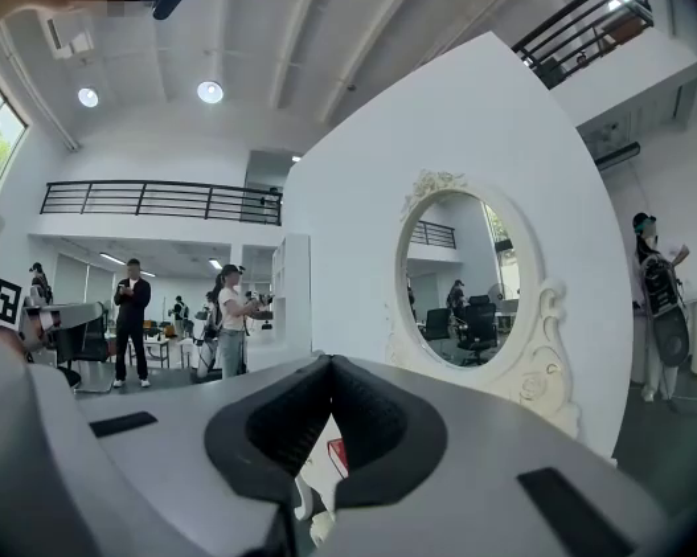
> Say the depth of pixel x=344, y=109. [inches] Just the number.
184.4
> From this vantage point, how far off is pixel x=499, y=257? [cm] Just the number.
50.0
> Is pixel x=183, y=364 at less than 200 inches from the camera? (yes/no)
Yes.
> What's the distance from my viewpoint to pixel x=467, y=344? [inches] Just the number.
23.0
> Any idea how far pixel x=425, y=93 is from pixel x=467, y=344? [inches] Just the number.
39.6
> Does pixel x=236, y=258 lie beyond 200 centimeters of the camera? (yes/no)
Yes.
